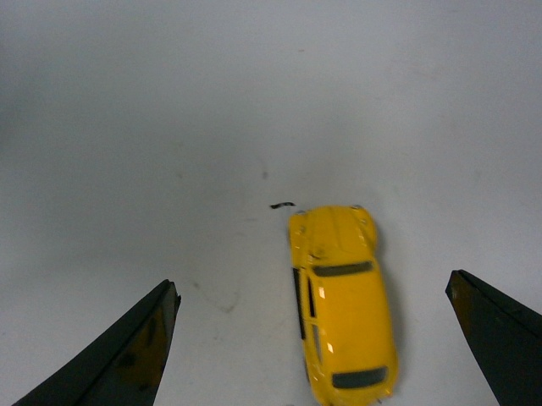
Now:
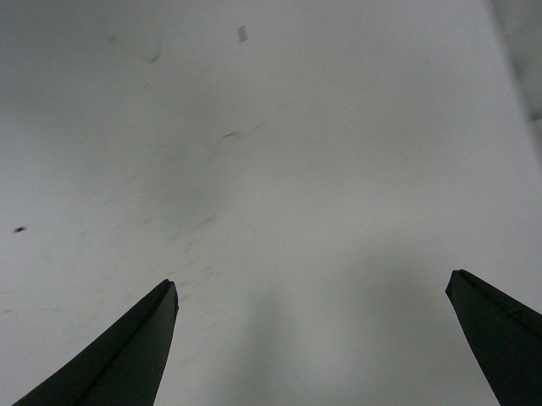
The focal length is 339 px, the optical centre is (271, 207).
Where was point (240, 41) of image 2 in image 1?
hidden
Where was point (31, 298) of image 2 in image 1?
out of view
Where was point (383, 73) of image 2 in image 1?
hidden
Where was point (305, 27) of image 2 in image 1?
[391, 248]
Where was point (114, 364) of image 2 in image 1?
on the gripper
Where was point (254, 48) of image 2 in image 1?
hidden
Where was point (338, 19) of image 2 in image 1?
[435, 237]
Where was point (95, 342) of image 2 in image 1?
on the gripper
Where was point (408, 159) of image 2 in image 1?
out of view
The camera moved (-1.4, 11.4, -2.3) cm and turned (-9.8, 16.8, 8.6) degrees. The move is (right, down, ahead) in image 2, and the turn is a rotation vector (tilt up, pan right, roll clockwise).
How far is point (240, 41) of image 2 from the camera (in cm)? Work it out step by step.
Match in image 1: hidden, so can't triangulate
Depth ~ 22.8 cm
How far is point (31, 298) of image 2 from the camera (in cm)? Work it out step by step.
Match in image 1: out of view, so can't triangulate
Depth ~ 16.5 cm
